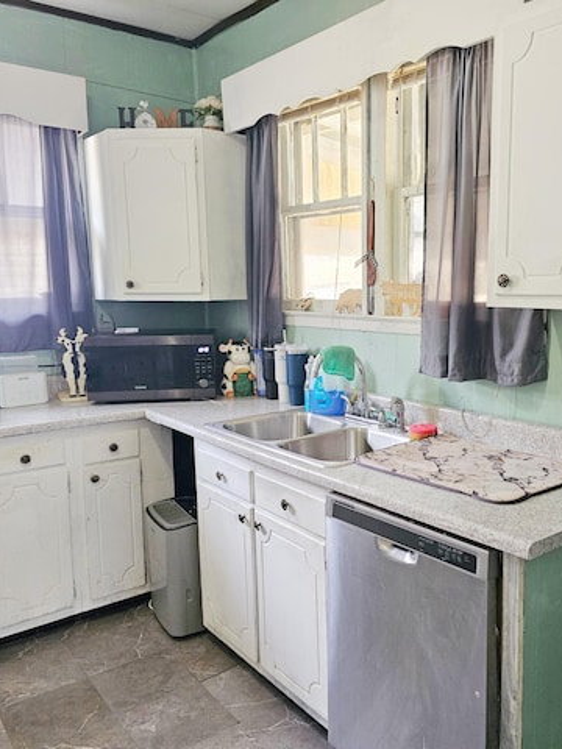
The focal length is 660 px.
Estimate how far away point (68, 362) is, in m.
3.143
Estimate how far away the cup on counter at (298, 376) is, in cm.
294.7
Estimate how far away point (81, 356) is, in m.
3.168
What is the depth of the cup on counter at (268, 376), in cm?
315.6
